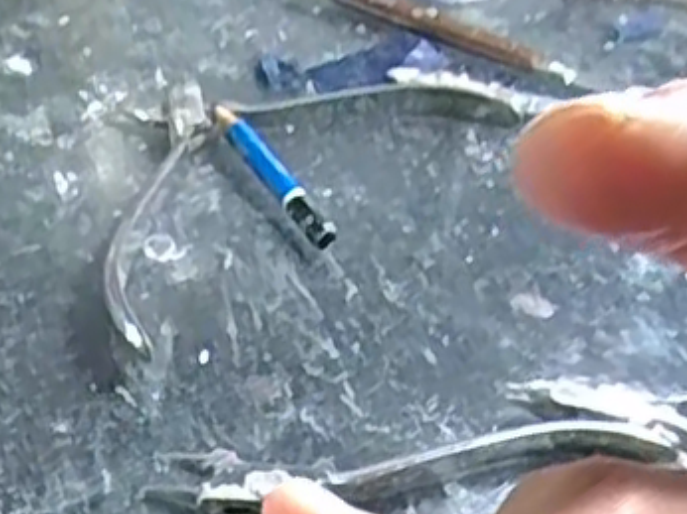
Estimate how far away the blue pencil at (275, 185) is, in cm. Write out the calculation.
Edge pixels: (217, 105), (329, 245)
True span parallel to the image plane: about 5.3 cm
Span in the image = sqrt((329 - 217)^2 + (245 - 105)^2) = 179 px
Focal length: about 1150 px
Depth = focal length * true span / span in the image = 1150 * 5.3 / 179 = 34.1 cm
